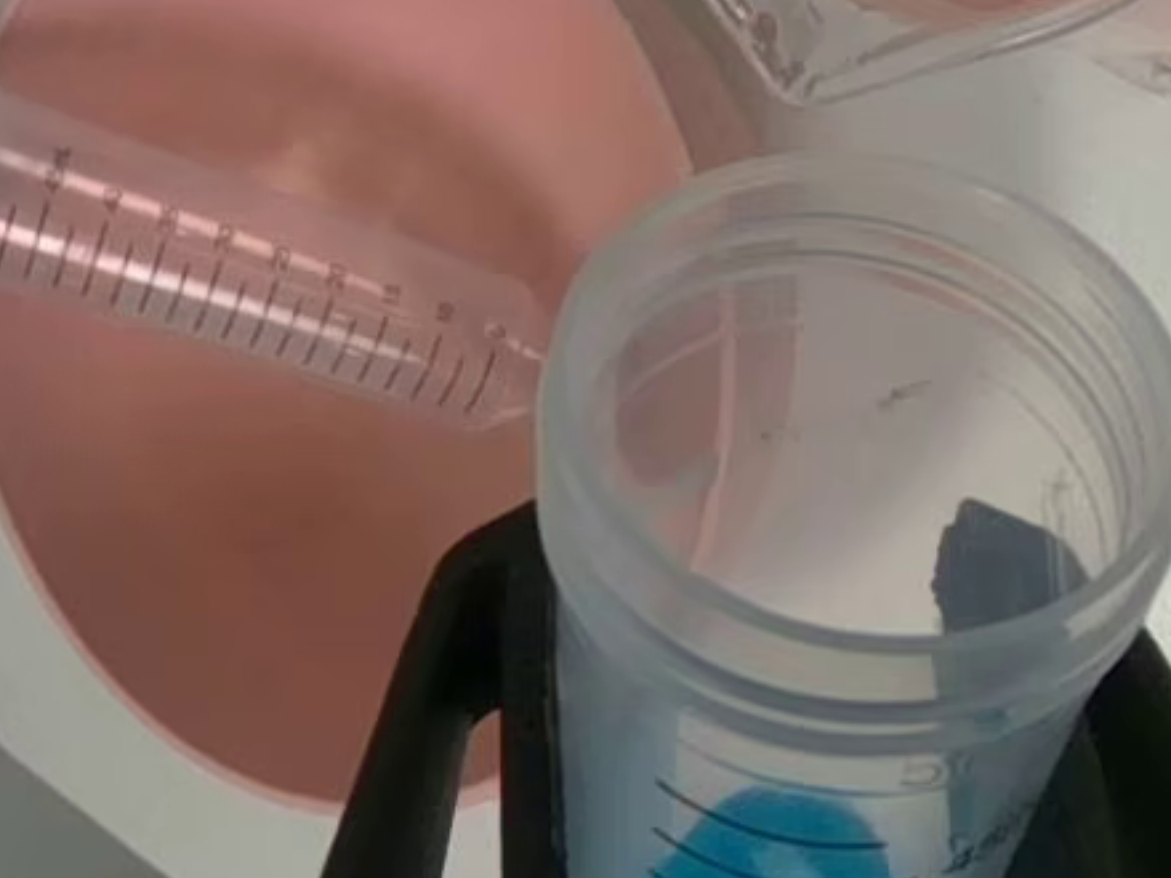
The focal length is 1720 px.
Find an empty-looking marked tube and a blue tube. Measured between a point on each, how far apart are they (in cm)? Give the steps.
Empty-looking marked tube: at (211, 280), depth ≈ 27.1 cm
Blue tube: at (794, 799), depth ≈ 9.7 cm
Offset in the image plane ≈ 9.8 cm
Depth offset = 27.1 - 9.7 = 17.4 cm
Total distance = sqrt(offset in the image plane^2 + depth offset^2) = sqrt(9.8^2 + 17.4^2) = 20.0 cm
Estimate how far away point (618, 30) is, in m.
0.216
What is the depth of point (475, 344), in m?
0.290
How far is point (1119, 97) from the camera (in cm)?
26.4
